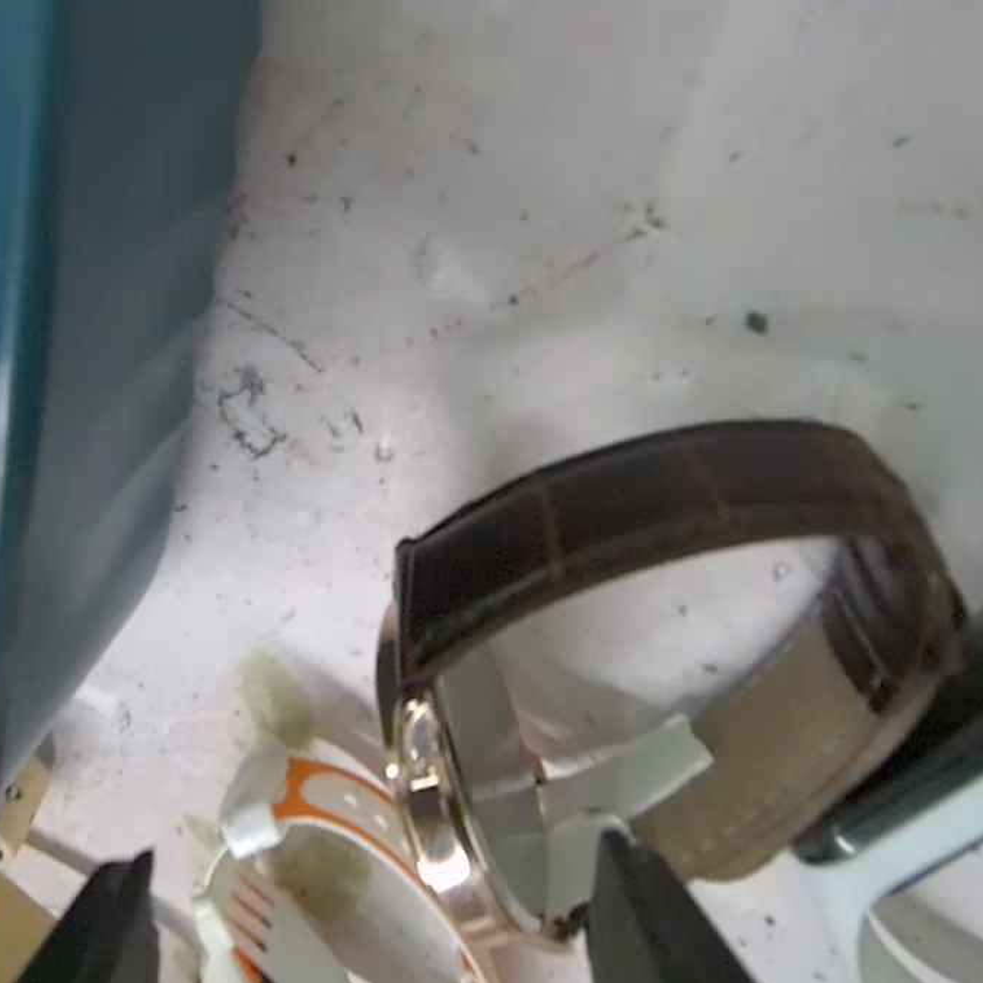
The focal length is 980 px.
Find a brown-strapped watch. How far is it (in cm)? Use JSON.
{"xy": [715, 788], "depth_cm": 12.3}
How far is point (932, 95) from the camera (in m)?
0.103
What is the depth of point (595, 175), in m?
0.117
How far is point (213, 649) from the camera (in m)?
0.161
